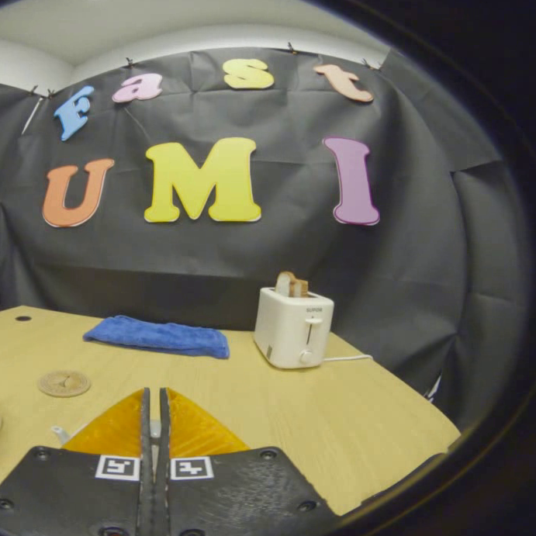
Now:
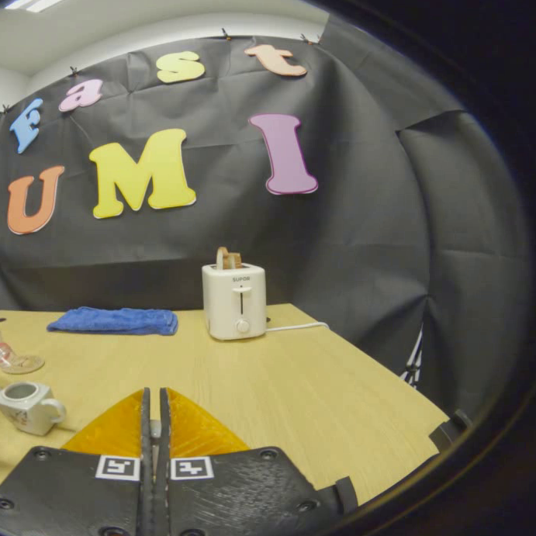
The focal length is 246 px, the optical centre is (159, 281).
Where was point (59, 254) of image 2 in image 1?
[99, 255]
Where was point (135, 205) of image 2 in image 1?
[193, 213]
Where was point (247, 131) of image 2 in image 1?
[318, 152]
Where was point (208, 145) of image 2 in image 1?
[276, 160]
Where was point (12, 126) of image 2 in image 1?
[57, 111]
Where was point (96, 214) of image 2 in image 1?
[148, 217]
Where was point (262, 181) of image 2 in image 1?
[330, 207]
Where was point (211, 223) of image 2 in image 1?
[273, 244]
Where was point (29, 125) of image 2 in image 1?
[76, 112]
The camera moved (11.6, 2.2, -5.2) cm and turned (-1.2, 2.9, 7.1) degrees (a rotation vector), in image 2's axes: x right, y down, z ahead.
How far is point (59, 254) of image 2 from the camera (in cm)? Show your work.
Match in image 1: (99, 255)
Lens distortion: too large to triangulate
Depth by eye ≈ 85.2 cm
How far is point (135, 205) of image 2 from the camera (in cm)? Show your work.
Match in image 1: (193, 213)
Lens distortion: too large to triangulate
Depth by eye ≈ 76.4 cm
